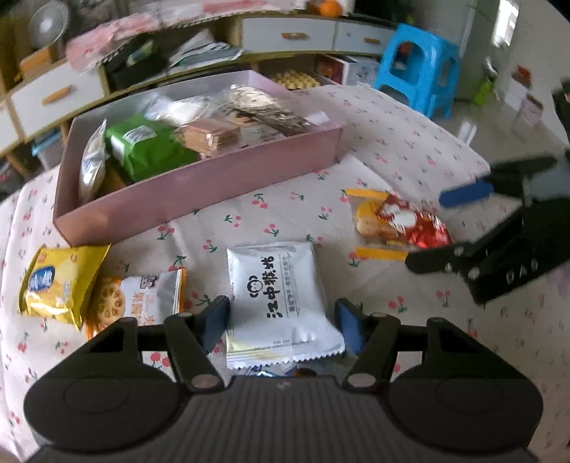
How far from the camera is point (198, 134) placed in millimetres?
184

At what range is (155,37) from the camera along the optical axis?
655 mm

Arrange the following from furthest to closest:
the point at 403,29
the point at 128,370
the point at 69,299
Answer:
the point at 403,29 → the point at 69,299 → the point at 128,370

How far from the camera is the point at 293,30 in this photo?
858mm

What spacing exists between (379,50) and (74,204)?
156.7cm

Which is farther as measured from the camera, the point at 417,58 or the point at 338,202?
the point at 417,58

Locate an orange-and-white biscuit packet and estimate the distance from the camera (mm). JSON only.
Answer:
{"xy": [143, 299], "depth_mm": 141}

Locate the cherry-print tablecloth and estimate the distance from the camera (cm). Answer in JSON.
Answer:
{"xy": [410, 142], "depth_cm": 30.0}

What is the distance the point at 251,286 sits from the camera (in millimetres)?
151

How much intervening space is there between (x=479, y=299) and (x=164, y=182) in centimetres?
20.7

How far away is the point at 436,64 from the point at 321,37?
0.543 meters

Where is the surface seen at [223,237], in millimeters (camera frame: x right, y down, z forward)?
(-43, -4, 193)

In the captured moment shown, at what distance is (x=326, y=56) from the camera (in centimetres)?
116.7

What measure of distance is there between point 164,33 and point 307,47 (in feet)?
2.050

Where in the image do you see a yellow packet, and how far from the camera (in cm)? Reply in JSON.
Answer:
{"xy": [59, 281], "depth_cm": 13.1}

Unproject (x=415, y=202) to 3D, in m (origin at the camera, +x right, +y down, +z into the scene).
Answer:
(0.129, -0.039, 0.232)

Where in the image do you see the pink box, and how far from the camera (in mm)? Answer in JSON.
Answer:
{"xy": [200, 185], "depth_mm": 189}

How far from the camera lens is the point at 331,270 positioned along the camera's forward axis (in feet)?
0.597

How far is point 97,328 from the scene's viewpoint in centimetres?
13.0

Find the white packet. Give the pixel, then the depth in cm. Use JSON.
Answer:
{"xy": [280, 303], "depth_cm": 14.5}

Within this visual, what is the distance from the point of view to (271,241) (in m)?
0.194

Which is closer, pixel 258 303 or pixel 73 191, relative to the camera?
pixel 258 303
